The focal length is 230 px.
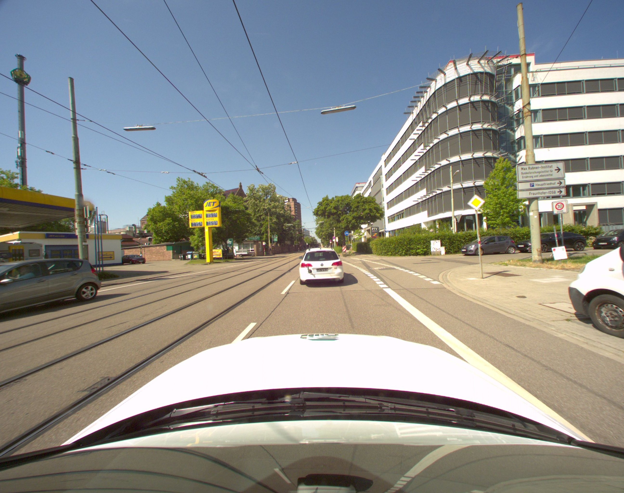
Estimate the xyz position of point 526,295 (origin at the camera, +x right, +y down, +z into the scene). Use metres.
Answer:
(5.35, 1.26, 5.94)

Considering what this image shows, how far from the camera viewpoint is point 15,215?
16.8 metres

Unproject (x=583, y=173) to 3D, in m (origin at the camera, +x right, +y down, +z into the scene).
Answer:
(32.58, -8.58, 28.48)

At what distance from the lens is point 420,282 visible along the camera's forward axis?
8660 millimetres

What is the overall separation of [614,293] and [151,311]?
370 inches

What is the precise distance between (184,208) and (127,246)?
20.3 meters

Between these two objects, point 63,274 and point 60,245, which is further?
point 60,245

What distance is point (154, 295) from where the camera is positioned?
8.78 metres

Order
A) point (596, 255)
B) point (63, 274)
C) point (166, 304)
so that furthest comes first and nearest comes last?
point (63, 274) > point (166, 304) > point (596, 255)

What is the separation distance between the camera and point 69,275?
793cm

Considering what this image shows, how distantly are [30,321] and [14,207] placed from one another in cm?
1485

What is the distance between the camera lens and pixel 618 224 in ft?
11.3

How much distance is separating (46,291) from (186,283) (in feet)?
16.9

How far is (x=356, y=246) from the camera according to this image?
151 ft

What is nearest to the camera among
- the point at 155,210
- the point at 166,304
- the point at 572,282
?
the point at 572,282

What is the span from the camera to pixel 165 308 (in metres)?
6.40

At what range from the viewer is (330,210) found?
107 ft

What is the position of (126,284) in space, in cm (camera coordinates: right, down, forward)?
(-1091, 225, 1341)

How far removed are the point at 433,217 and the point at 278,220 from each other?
48795 millimetres

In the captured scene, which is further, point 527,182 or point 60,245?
point 60,245

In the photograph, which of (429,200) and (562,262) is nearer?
(562,262)

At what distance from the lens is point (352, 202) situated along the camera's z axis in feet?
108

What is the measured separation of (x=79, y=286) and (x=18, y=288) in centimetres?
150
